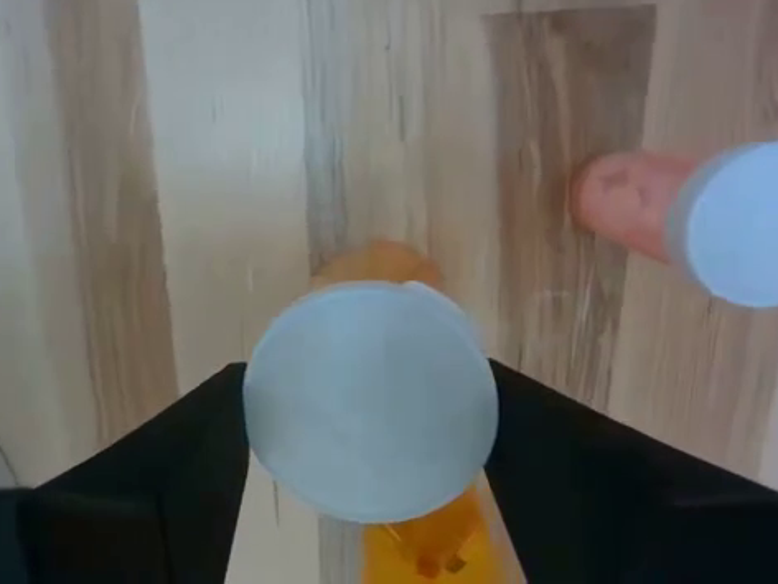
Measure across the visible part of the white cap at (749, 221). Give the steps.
Real size ≈ 2.5 cm
Opposite edges: (749, 146), (749, 306)
Size in the image = 306 − 146 = 160 px
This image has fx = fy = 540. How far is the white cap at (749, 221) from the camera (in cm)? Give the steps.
Distance = focal length × real size / size in the image = 540 × 2.5 / 160 = 8.4 cm
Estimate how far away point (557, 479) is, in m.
0.07
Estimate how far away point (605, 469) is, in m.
0.06
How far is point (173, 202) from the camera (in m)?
0.15
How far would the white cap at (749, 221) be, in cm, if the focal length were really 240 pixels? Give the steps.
Distance = focal length × real size / size in the image = 240 × 2.5 / 160 = 3.8 cm
